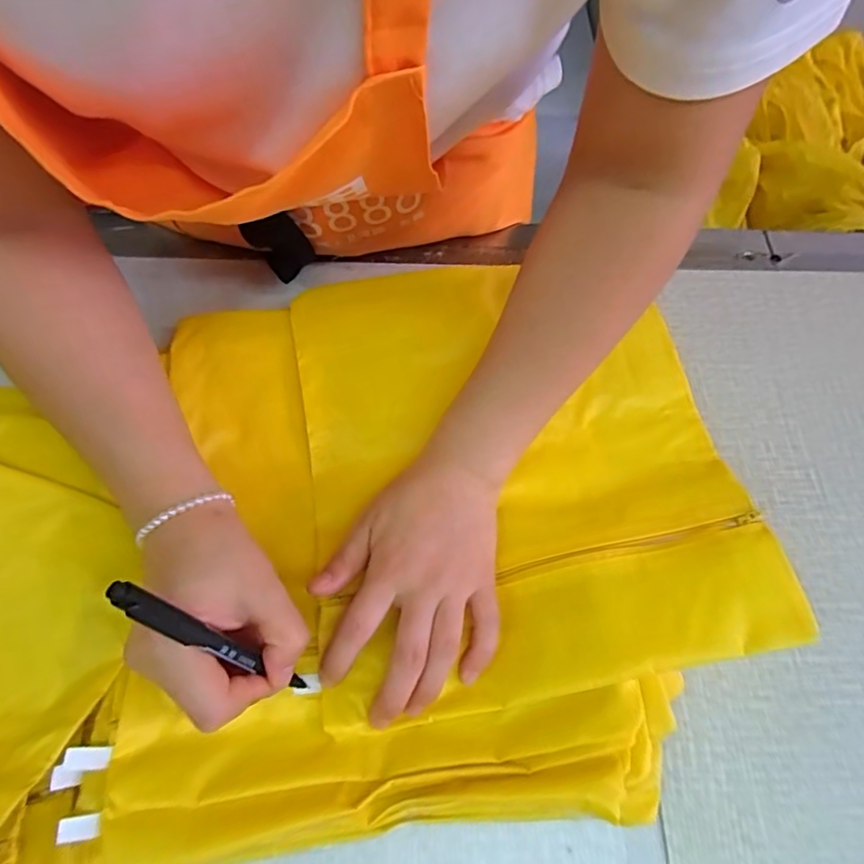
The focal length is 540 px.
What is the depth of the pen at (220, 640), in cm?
25.1
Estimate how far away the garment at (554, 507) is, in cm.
34.2
